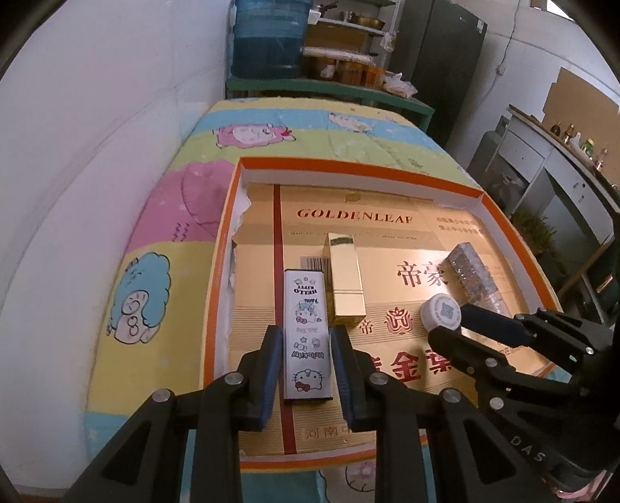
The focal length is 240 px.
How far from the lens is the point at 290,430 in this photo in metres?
0.10

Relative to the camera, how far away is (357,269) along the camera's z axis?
0.15m

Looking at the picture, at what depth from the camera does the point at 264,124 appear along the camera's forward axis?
0.36 meters

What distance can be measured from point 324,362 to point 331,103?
1.945 feet

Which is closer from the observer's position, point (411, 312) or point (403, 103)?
point (411, 312)

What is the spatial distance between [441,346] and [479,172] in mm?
1639

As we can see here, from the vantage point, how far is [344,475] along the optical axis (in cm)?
8.5

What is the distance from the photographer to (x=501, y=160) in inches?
40.40

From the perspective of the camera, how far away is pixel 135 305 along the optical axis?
131 mm

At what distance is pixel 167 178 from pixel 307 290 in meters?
0.22

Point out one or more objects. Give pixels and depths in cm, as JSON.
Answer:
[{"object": "Kitty box", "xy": [307, 333], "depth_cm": 12.5}]

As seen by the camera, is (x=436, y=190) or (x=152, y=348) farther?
(x=436, y=190)

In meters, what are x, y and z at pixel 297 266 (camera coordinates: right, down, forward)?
(-0.008, 0.010, 0.163)

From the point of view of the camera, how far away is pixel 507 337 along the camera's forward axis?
0.11 metres

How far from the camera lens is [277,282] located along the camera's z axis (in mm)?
154

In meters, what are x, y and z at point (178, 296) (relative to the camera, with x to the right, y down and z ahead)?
(-0.087, 0.029, 0.142)

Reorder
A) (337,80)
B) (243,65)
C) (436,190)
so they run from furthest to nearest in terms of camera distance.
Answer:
(337,80)
(243,65)
(436,190)

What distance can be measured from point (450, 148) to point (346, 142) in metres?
2.20
